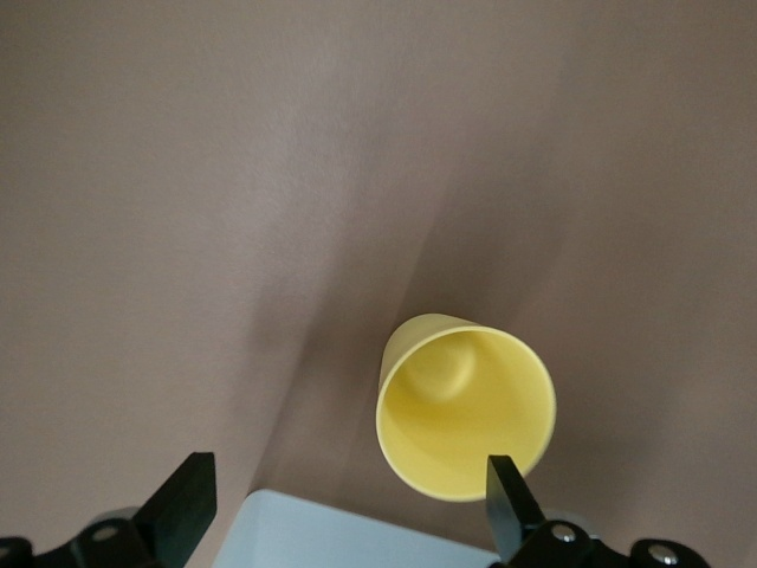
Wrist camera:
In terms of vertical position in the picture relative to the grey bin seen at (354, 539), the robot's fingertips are further up.
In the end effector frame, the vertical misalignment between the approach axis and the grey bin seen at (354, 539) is 10.5 centimetres down.
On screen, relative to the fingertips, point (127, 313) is higher.
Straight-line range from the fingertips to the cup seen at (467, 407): 10.6 centimetres.
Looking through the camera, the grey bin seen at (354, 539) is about 28.6 centimetres away.
